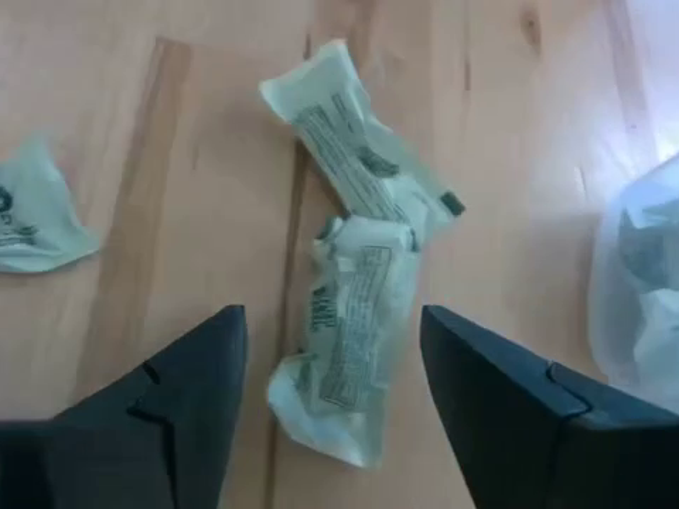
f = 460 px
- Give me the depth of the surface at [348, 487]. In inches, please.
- Looks like 4.1 in.
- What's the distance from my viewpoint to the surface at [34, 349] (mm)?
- Maybe 93 mm.
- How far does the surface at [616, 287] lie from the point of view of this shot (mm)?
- The camera is 143 mm from the surface at [616, 287].
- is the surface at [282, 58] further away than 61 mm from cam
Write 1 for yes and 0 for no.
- 1
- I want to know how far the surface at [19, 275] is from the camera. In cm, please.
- Somewhere near 9.6 cm.
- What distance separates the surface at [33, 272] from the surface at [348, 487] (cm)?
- Somewhere around 8.5 cm.
